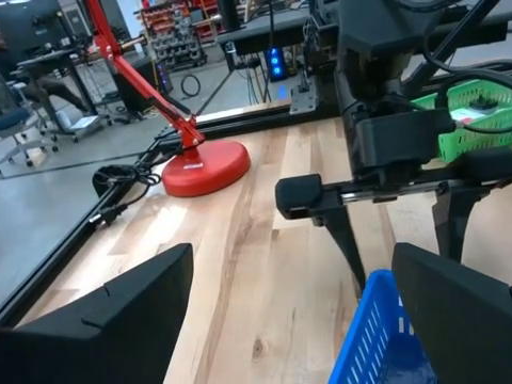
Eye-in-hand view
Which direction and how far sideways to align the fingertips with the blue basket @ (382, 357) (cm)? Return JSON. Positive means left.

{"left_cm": -7.2}

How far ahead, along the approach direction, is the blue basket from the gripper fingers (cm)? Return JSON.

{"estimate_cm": 8.8}

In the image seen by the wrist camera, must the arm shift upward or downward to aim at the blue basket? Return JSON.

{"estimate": "down"}

